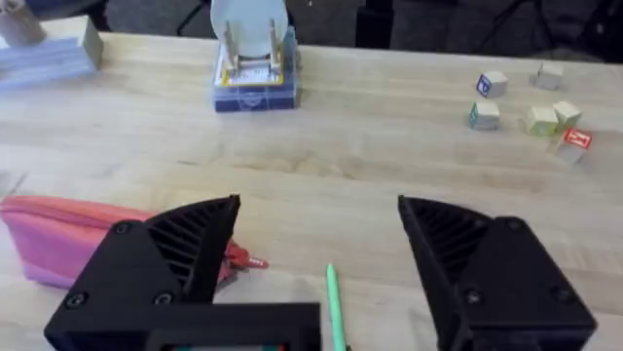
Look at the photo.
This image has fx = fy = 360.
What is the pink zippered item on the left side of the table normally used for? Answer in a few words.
Holding pens and small items
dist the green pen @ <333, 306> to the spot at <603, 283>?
287 millimetres
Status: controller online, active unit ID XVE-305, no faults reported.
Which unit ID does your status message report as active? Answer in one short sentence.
The active unit ID is XVE-305.
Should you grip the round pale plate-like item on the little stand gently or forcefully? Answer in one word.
Gently
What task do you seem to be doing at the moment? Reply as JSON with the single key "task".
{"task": "reaching toward objects on a table with an open gripper"}
